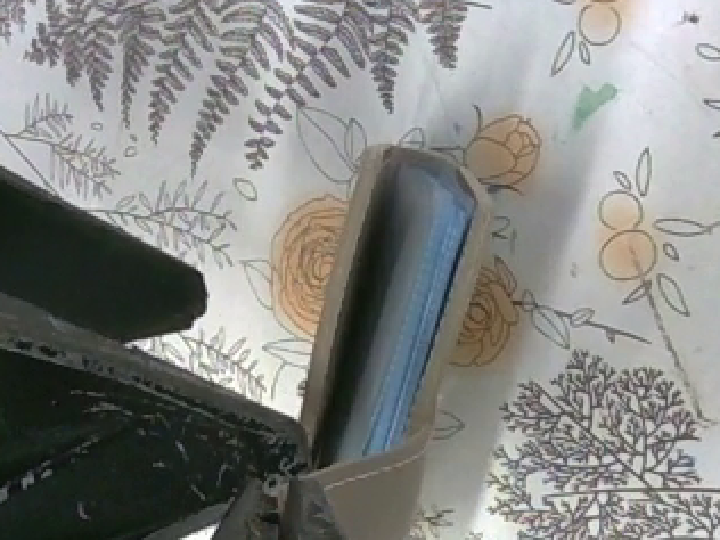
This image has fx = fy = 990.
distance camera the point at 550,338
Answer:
9.3 inches.
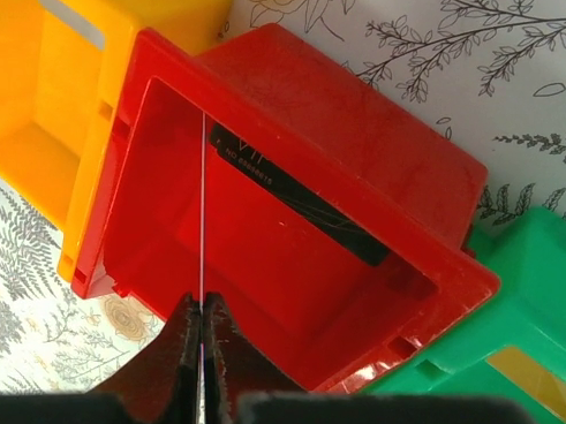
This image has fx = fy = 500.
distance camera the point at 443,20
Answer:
7.1 inches.
